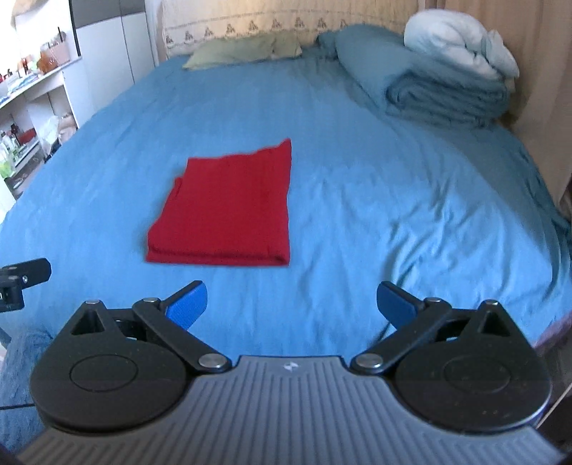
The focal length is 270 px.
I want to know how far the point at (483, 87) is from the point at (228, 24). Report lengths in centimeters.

155.2

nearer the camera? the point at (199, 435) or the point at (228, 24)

point at (199, 435)

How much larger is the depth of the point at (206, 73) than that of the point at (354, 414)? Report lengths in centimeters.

107.8

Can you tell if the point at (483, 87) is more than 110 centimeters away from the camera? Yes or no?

No.

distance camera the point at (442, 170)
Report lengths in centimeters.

45.4

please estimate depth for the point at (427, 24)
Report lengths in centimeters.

58.9

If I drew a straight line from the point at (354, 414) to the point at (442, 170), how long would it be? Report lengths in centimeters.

52.0

